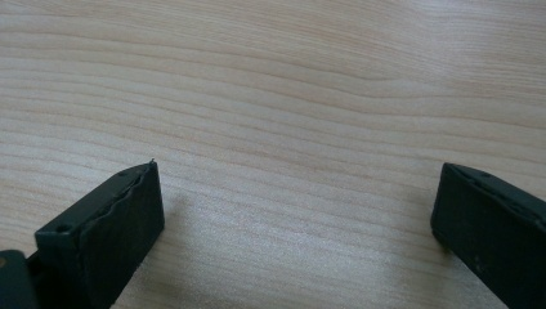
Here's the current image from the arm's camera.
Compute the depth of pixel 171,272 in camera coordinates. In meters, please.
0.089 meters.

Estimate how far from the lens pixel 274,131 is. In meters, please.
0.113 meters.

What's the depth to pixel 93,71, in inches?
5.0 inches.

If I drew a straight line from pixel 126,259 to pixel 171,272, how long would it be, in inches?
1.1 inches.

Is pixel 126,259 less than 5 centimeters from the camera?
No.

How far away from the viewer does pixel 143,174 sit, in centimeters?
7.4 centimeters.

